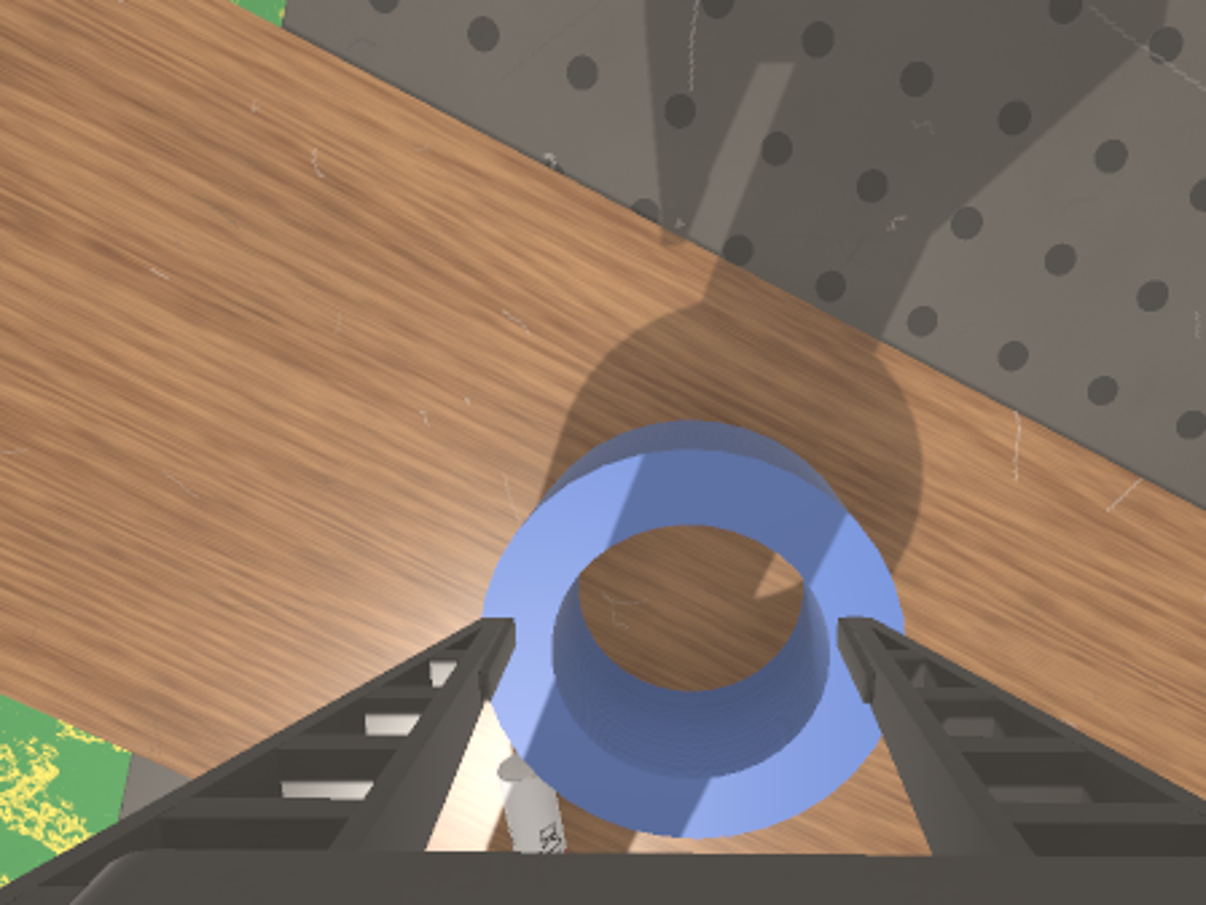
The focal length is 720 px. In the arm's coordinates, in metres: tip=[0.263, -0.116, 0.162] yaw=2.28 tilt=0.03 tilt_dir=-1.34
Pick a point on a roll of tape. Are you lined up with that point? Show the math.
Roll of tape: pixel (667, 734)
Spot straight below the gripper: (682, 494)
Error right in the picture ≈ -0.004 m
Error up in the picture ≈ -0.071 m
Picture right, in the arm's axes = (cos(yaw), sin(yaw)) = (cos(2.28), sin(2.28)) = (-0.651, 0.759)
Picture up, in the arm's axes = (-sin(yaw), cos(yaw)) = (-0.759, -0.651)
Move = error right · picture right + error up · picture up = -0.004 · (-0.651, 0.759) + (-0.071) · (-0.759, -0.651) = (0.056, 0.043) m
Goal = tip + move = (0.263, -0.116) + (0.056, 0.043) = (0.319, -0.073) m
Distance to move = √(0.056² + 0.043²) = 0.071 m
Lined up (within 0.02 m)? 0.071 ≥ 0.02, so no
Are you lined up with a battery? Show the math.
Battery: pixel (530, 806)
Spot straight below the gripper: (682, 494)
Error right in the picture ≈ -0.052 m
Error up in the picture ≈ -0.105 m
Picture right, in the arm's axes = (cos(yaw), sin(yaw)) = (cos(2.28), sin(2.28)) = (-0.651, 0.759)
Picture up, in the arm's axes = (-sin(yaw), cos(yaw)) = (-0.759, -0.651)
Move = error right · picture right + error up · picture up = -0.052 · (-0.651, 0.759) + (-0.105) · (-0.759, -0.651) = (0.114, 0.029) m
Goal = tip + move = (0.263, -0.116) + (0.114, 0.029) = (0.377, -0.087) m
Distance to move = √(0.114² + 0.029²) = 0.118 m
Lined up (within 0.02 m)? 0.118 ≥ 0.02, so no
